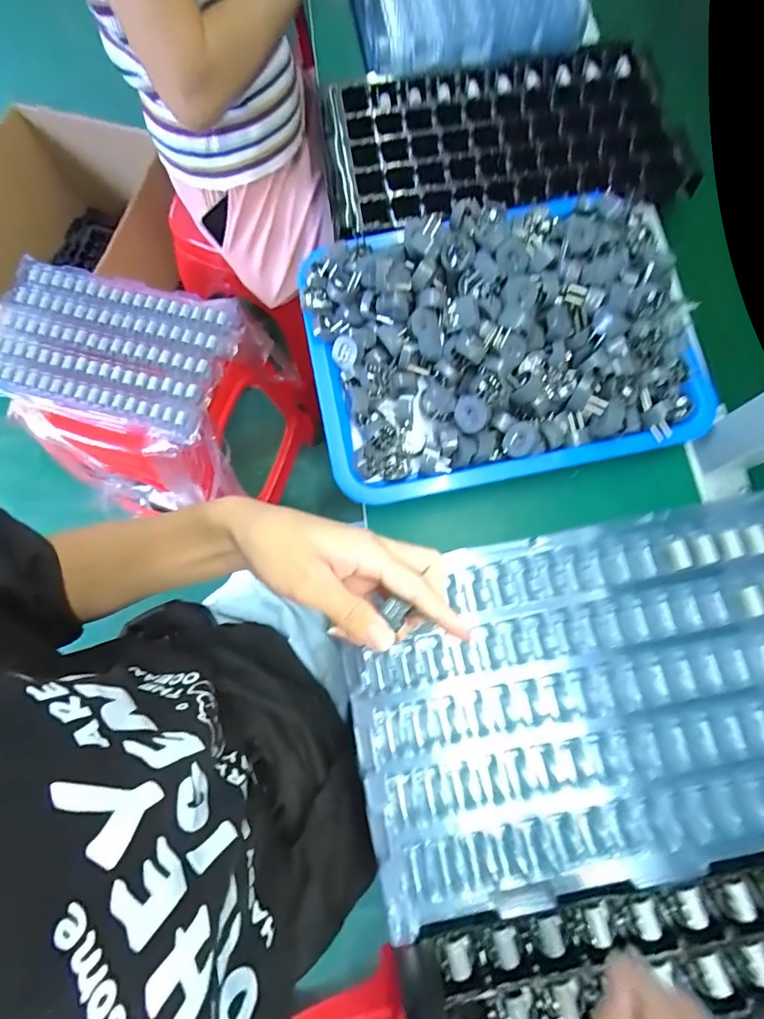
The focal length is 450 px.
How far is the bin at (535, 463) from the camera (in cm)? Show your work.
Edges: (316, 395), (722, 410)
Real size ≈ 35.7 cm
Size in the image = √((722 − 316)² + (410 − 395)²) = 406 px
Depth = focal length × real size ÷ size in the image = 450 × 35.7 ÷ 406 = 39.6 cm
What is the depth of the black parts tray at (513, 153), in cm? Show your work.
Edges: (326, 167), (680, 131)
Real size ≈ 36.4 cm
Size in the image = √((680 − 326)² + (167 − 131)²) = 356 px
Depth = focal length × real size ÷ size in the image = 450 × 36.4 ÷ 356 = 46.0 cm
